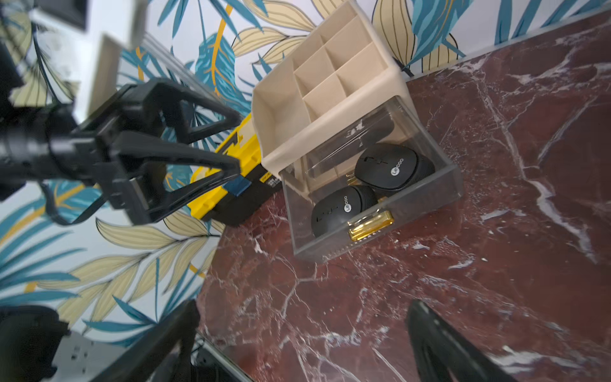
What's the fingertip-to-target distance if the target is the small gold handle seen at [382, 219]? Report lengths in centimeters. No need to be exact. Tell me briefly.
About 15 cm.
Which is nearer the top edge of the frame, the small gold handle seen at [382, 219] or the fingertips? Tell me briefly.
The small gold handle seen at [382, 219] is nearer the top of the frame than the fingertips.
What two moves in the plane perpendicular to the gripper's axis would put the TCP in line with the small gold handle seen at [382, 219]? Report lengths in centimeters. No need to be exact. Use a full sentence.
It's 8 cm to the right and 4 cm down in the gripper's frame.
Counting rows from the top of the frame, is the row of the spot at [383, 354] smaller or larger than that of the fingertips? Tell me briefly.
The row number is larger for the spot at [383, 354].
